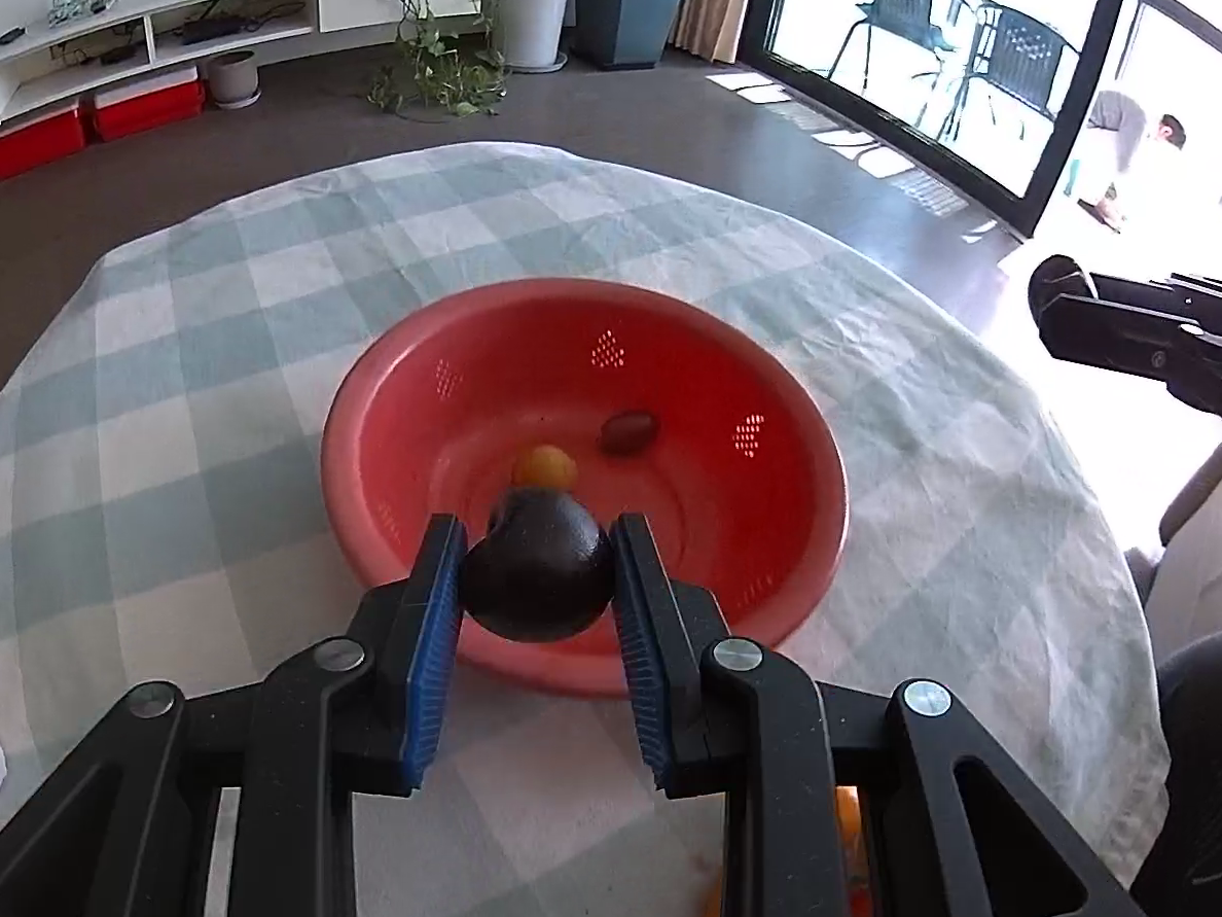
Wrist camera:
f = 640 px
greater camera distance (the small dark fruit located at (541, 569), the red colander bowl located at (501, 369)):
The red colander bowl.
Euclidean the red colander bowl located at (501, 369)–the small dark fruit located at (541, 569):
194 millimetres.
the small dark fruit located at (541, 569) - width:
26 millimetres.
